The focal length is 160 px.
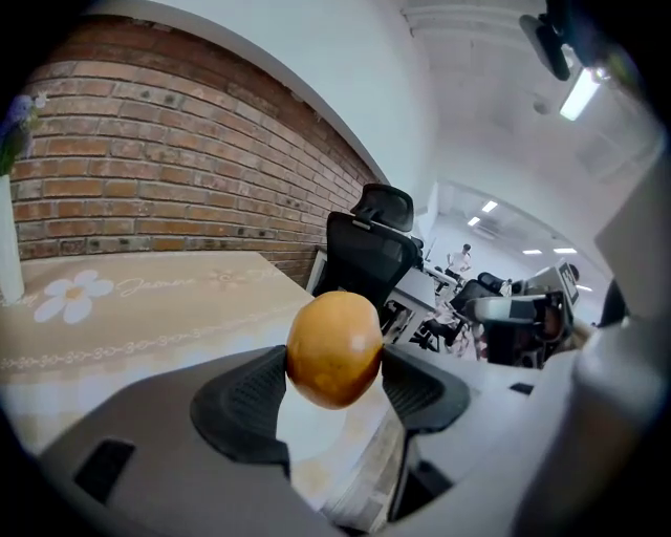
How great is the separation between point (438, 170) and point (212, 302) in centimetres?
294.3

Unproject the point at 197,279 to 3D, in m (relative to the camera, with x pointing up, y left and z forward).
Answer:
(-0.025, 0.323, 0.302)

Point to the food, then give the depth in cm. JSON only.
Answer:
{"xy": [333, 349], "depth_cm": 7.9}

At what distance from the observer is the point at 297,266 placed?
104.1cm

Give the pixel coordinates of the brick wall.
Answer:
(158,158)

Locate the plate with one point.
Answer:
(316,433)

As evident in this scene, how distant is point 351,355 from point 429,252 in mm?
6507

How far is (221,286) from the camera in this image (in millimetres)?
319

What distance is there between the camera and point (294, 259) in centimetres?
98.5

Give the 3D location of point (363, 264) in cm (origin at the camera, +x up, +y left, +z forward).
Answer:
(2.0, -14.0, 78.8)

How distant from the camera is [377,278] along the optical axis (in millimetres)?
760

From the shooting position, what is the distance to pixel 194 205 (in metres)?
0.437

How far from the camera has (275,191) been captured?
0.680 m

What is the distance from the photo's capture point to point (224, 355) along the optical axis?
0.185 m

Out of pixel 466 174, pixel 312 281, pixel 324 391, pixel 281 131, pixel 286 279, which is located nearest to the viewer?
pixel 324 391

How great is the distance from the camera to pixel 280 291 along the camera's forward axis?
398mm

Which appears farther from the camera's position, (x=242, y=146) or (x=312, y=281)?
(x=312, y=281)

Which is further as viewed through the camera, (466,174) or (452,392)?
(466,174)

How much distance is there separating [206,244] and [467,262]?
18.591ft

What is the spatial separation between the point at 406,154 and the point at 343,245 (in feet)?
4.273
